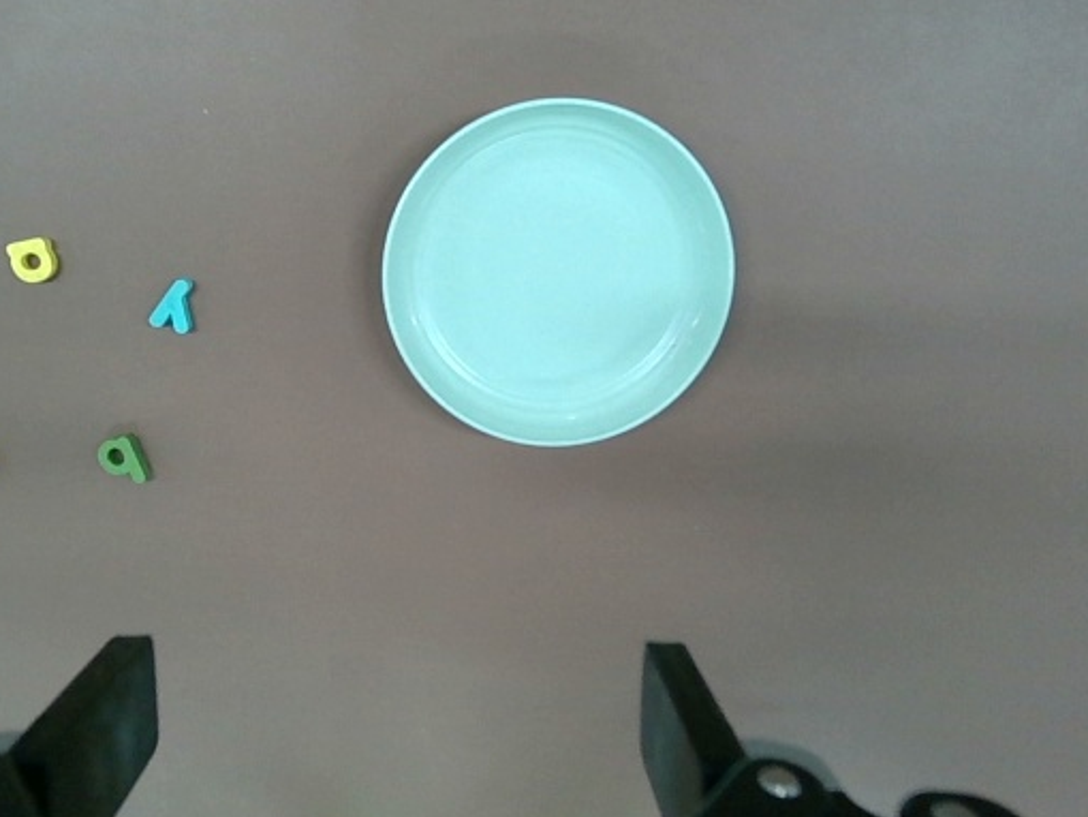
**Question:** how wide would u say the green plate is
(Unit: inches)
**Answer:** 7.8

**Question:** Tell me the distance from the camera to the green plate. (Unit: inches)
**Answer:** 19.2

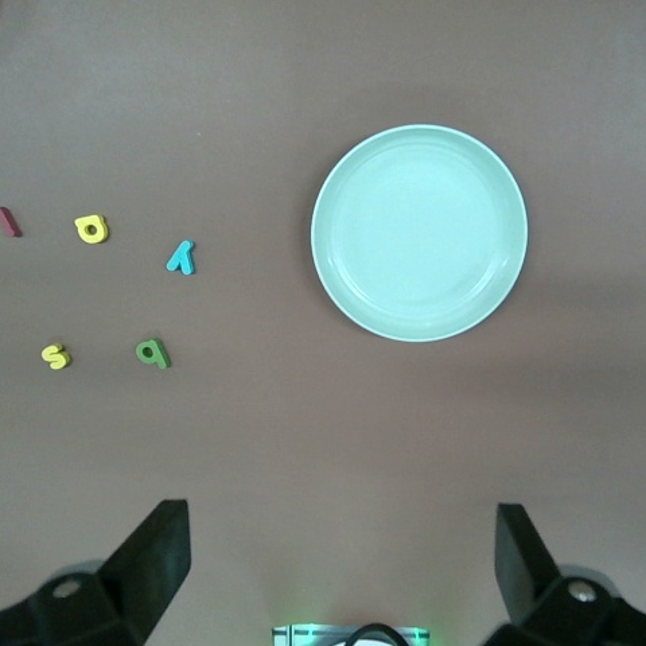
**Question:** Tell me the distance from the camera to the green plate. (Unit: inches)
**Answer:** 19.6

